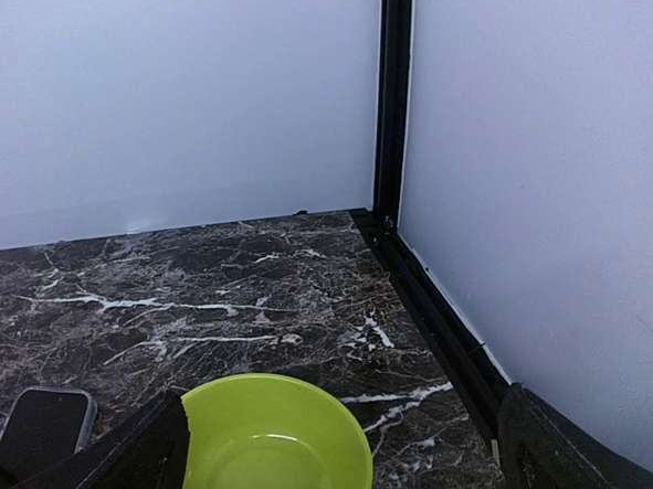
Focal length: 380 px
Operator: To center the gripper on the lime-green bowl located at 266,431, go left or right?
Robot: To center on the lime-green bowl located at 266,431, the arm must translate left.
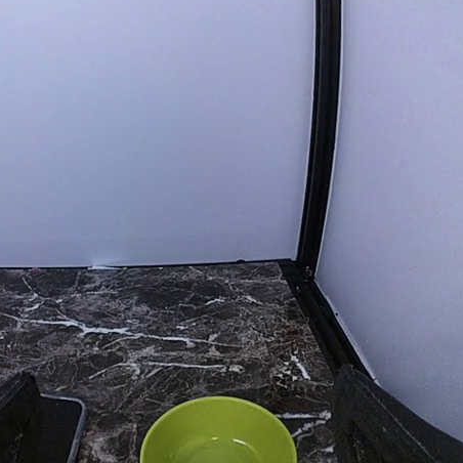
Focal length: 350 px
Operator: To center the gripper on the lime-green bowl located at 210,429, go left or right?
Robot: To center on the lime-green bowl located at 210,429, the arm must translate right.
